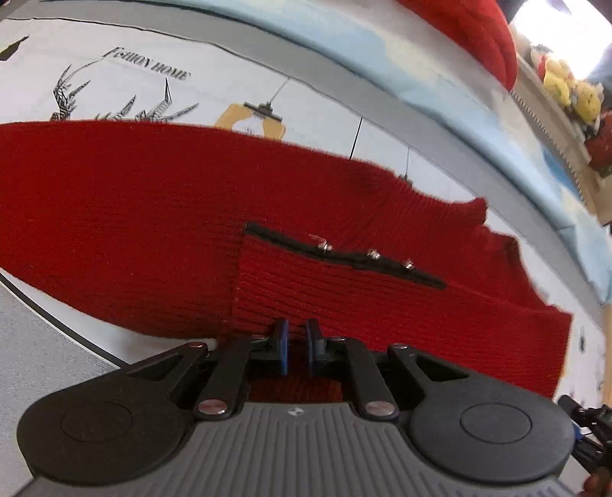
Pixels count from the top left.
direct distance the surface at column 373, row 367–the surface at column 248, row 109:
0.252 metres
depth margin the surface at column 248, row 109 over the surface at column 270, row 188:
0.044 metres
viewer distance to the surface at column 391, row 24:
0.371 metres
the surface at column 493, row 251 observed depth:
0.280 metres
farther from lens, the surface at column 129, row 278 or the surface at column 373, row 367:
the surface at column 129, row 278
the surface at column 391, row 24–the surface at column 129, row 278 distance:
0.559 metres
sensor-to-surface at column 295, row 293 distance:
0.160 metres
